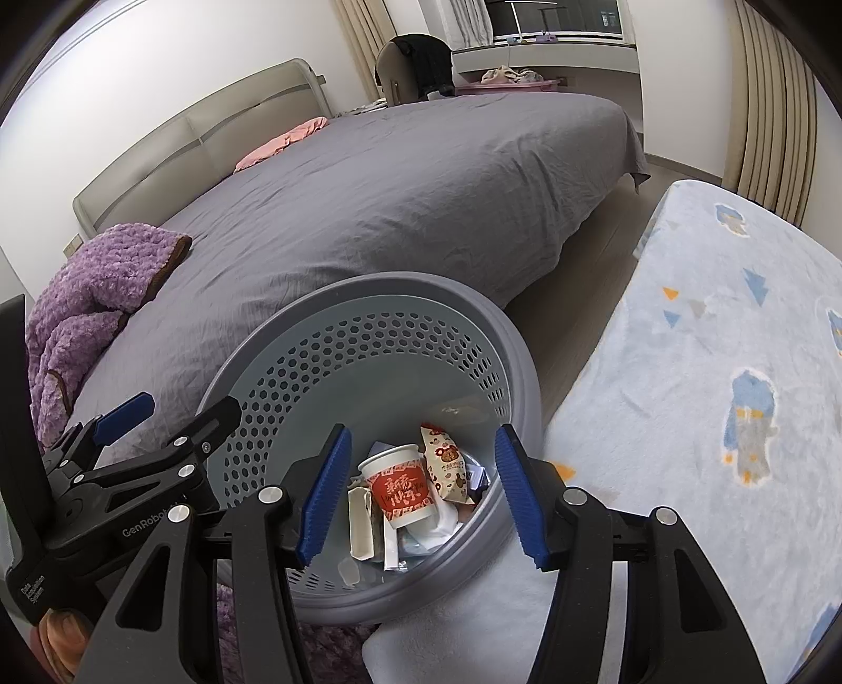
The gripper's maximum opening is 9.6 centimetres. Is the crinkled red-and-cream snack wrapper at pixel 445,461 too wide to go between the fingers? nope
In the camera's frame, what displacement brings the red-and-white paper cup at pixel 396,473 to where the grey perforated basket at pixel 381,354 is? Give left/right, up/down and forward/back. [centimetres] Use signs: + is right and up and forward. (-1.4, 12.3, 1.1)
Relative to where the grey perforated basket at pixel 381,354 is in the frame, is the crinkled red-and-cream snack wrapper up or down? down
